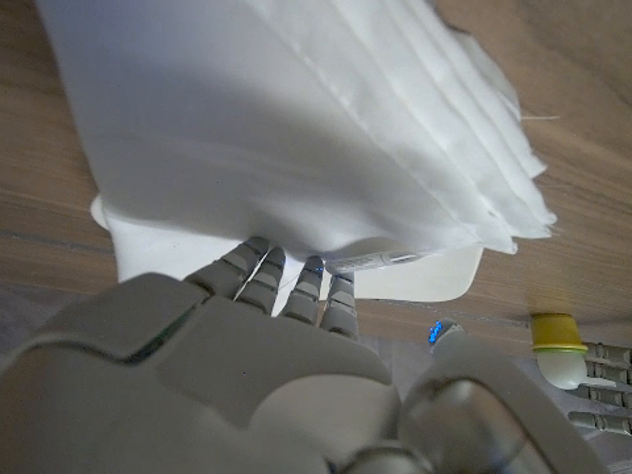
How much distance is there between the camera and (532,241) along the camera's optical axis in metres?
0.194

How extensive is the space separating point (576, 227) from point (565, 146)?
3.17 inches

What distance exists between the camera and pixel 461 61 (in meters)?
0.088

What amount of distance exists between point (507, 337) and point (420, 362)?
0.181 metres

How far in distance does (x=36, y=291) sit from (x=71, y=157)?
44.7 cm

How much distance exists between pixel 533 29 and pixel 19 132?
21.8cm

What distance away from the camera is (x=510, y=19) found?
8.4 cm

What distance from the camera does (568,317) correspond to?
1.129 feet

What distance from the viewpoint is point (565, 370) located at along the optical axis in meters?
0.320

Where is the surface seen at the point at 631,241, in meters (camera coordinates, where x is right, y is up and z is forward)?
(0.198, -0.003, 0.184)

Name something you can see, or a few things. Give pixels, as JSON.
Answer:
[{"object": "dish", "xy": [415, 274]}, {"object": "cloth", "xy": [283, 119]}]

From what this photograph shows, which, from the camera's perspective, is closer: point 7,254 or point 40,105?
point 40,105

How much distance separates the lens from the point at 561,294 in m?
0.282

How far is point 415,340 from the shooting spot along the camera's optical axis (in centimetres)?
60.3

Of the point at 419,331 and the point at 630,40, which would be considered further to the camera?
the point at 419,331

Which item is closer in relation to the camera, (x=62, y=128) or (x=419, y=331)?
(x=62, y=128)

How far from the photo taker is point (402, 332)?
536mm

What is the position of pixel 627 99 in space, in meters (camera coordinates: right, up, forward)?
(0.106, 0.043, 0.101)
